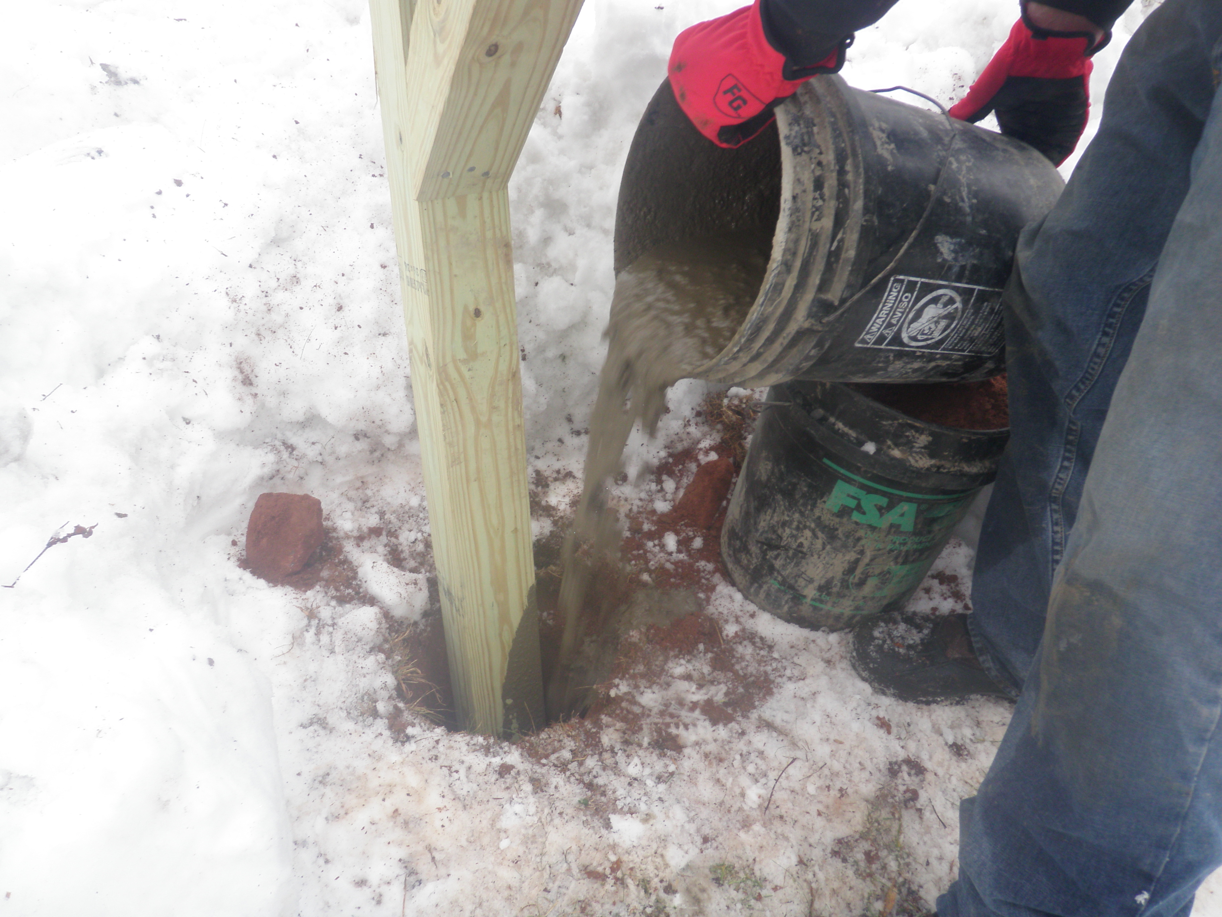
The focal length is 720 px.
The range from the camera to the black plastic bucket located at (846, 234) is 0.546 m.
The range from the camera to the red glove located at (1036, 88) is 0.736 m.
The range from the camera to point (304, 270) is 0.891 m.
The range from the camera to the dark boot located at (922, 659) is 0.834 m.
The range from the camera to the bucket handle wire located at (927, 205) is 0.565 m.
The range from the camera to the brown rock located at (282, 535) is 0.812 m.
